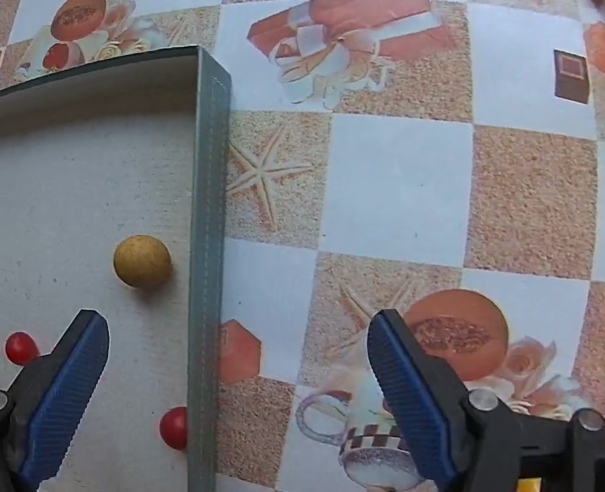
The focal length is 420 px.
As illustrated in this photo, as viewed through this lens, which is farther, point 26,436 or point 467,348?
point 467,348

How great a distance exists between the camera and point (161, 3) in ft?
0.69

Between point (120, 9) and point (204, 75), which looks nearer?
point (204, 75)

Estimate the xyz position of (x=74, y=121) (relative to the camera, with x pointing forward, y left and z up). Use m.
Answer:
(0.220, 0.139, 0.076)

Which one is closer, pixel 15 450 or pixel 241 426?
pixel 15 450

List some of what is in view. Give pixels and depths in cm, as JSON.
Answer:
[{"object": "tan fruit", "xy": [143, 262], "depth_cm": 18.3}]

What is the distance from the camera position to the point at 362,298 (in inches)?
7.29

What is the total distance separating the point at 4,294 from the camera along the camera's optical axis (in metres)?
0.23

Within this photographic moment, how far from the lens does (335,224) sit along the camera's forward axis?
0.19 metres

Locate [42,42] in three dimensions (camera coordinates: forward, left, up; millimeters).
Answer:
(235, 187, 149)

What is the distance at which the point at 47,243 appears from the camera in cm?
22.3

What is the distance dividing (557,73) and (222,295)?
199 millimetres

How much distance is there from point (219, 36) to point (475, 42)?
0.13 m

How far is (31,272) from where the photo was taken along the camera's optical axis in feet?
0.74

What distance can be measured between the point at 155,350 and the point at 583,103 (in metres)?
0.25

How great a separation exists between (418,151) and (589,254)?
97 mm

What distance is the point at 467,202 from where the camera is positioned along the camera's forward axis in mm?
175

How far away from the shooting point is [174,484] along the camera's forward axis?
20.3 cm
